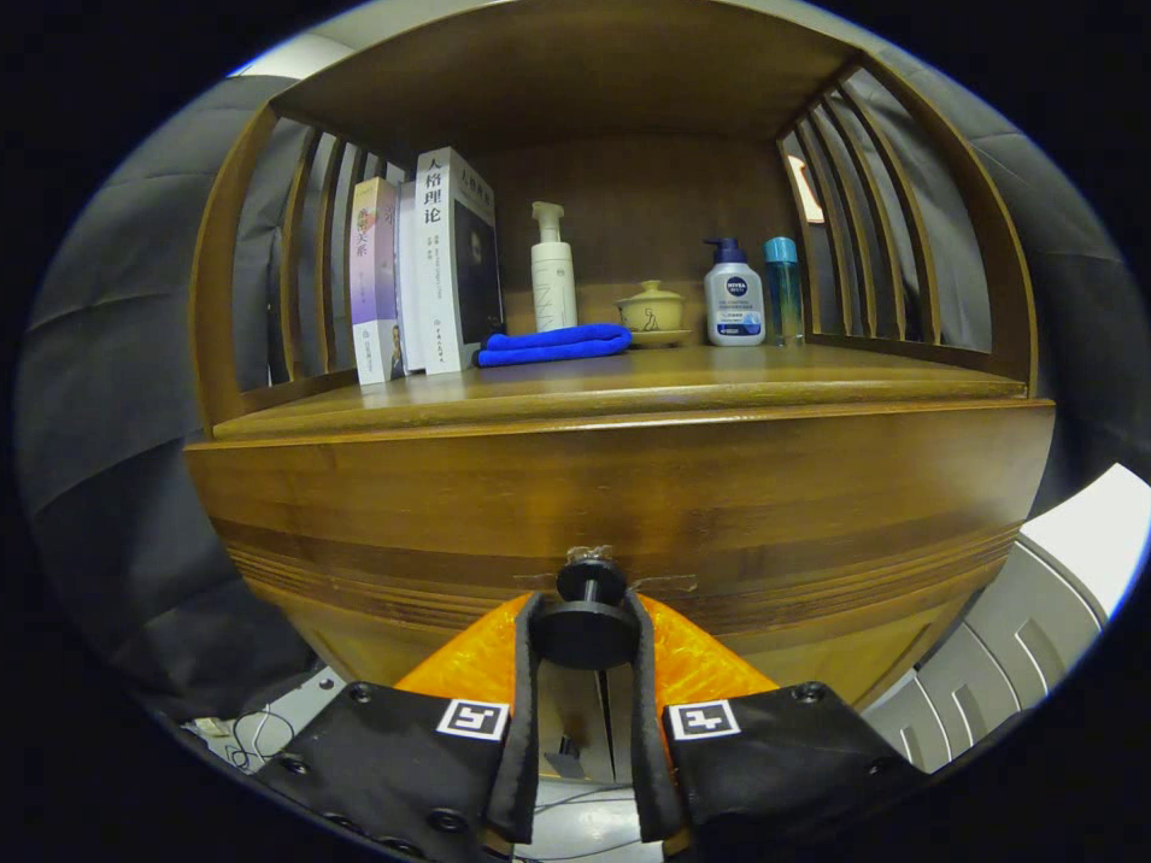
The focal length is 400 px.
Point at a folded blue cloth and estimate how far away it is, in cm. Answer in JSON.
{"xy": [553, 345], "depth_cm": 32.9}
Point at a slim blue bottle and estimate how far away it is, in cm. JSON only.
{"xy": [782, 288], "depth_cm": 36.1}
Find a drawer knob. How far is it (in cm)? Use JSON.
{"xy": [585, 632], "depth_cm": 11.1}
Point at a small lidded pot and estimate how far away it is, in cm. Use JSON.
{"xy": [653, 311], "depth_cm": 37.7}
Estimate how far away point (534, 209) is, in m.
0.344
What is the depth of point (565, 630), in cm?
11.2
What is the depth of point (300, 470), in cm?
16.4
